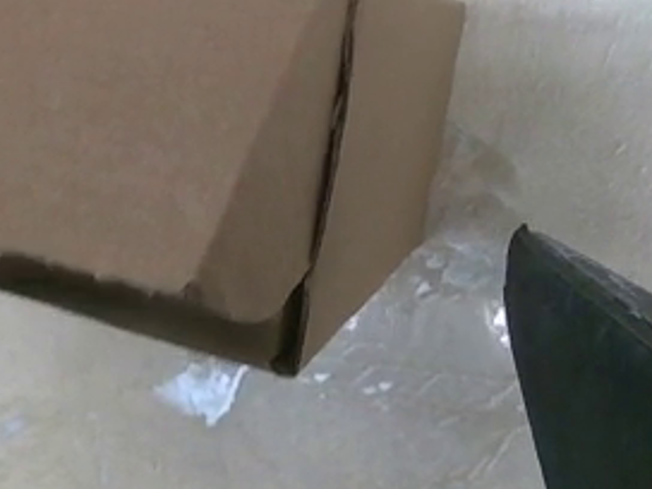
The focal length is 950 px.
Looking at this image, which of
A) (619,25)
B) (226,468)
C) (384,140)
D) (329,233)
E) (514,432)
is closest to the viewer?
(329,233)

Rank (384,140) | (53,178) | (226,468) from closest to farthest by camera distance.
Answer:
1. (53,178)
2. (384,140)
3. (226,468)

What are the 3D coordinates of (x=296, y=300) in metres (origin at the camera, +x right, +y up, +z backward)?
(-0.004, -0.008, -0.137)

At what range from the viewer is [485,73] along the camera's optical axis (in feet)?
0.731

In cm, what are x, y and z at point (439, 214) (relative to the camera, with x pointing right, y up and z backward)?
(2.7, 0.8, -23.2)

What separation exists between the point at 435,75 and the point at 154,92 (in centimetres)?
9.8

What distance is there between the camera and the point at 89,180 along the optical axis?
0.106 metres

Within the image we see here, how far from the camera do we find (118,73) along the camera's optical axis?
11.4cm

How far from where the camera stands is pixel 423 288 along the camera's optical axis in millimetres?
237

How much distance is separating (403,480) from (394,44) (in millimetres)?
132

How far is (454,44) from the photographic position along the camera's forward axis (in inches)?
8.45

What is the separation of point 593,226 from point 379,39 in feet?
0.324

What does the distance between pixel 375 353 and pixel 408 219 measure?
0.164 feet

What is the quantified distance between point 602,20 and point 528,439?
0.331 ft

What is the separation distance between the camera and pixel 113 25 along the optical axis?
0.386 feet

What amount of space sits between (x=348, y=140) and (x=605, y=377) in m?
0.048

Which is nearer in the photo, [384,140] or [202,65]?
[202,65]

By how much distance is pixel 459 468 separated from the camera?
9.60 inches

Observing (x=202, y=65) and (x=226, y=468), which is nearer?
(x=202, y=65)

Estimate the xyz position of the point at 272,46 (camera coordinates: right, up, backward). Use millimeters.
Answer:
(-7, 24, -113)

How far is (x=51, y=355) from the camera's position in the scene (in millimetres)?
271

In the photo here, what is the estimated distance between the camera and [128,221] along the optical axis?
0.336 feet

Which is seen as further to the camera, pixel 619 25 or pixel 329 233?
pixel 619 25
